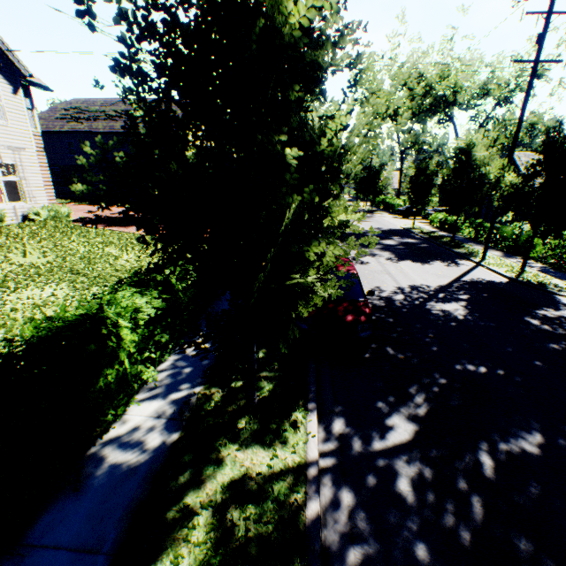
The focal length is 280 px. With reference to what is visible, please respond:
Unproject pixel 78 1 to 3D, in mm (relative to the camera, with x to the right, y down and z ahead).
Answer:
(-1625, -2236, 2246)

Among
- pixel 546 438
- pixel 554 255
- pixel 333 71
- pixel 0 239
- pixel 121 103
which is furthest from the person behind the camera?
pixel 121 103

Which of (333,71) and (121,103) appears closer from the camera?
(333,71)

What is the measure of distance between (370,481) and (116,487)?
329 centimetres

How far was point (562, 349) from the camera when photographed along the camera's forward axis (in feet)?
23.3

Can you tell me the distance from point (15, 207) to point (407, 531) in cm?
1904

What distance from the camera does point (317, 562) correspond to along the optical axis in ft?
9.49

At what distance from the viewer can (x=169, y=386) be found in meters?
5.30

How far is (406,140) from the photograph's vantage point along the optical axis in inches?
113

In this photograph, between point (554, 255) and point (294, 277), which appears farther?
point (554, 255)

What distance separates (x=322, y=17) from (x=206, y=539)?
20.5 ft

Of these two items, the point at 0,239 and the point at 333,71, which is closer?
the point at 333,71

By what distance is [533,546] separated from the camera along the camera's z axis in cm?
317

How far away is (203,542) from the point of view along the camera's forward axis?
3.00m

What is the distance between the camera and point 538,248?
15.3 metres

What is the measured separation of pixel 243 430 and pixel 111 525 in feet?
6.07

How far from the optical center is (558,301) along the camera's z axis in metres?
10.2

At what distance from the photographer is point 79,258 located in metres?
11.0

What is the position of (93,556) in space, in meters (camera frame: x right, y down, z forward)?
(-1.94, 2.80, 2.89)

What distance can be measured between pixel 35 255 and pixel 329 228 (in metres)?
12.7

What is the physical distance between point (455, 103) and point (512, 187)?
52.3ft

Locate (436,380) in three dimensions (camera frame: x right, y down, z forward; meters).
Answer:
(3.17, 2.02, 5.84)

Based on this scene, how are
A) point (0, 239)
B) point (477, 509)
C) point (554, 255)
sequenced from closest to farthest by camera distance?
point (477, 509), point (0, 239), point (554, 255)
